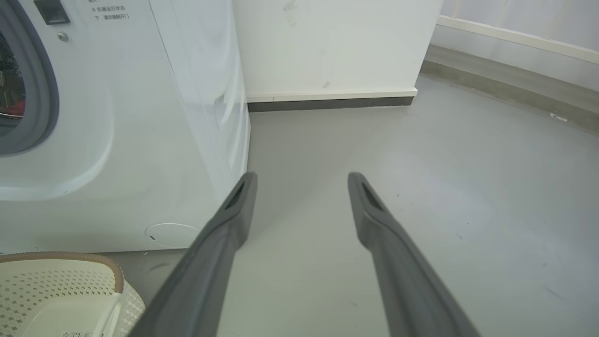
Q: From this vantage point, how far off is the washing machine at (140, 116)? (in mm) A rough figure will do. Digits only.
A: 266
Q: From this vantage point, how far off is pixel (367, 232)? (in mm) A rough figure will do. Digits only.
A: 91
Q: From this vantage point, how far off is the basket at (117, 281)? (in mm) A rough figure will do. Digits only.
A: 342
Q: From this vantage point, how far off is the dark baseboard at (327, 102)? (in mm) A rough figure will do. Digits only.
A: 943
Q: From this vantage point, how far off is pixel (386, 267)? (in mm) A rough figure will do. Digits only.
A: 73
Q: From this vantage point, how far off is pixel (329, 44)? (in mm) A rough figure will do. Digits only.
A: 790
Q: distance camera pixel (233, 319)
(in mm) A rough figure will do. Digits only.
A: 438
